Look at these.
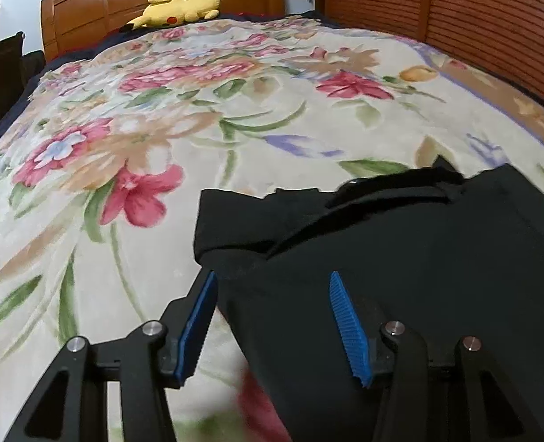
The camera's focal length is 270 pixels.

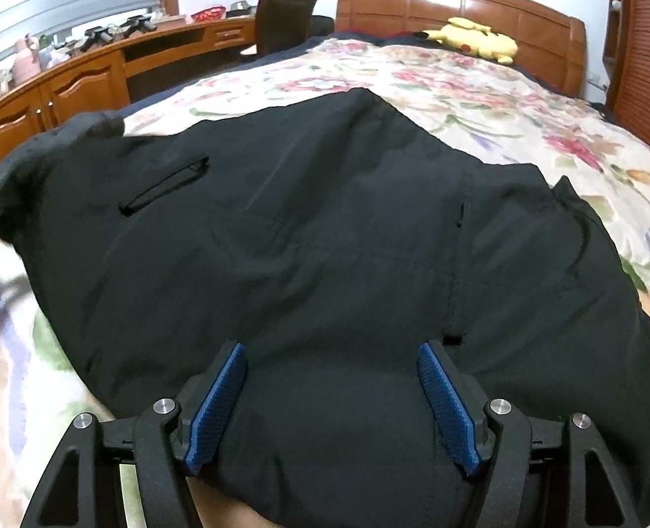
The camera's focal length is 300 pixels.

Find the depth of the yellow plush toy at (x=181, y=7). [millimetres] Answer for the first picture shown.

about 950 mm

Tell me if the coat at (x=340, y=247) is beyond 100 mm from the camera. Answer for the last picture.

yes

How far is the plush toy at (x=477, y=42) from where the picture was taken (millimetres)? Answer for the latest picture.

about 1007 mm

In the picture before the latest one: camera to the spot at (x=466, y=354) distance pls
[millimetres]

about 59 mm

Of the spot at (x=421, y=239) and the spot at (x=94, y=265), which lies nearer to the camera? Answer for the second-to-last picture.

the spot at (x=421, y=239)

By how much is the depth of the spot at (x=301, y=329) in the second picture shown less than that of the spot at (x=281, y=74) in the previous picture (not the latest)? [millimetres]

346 mm

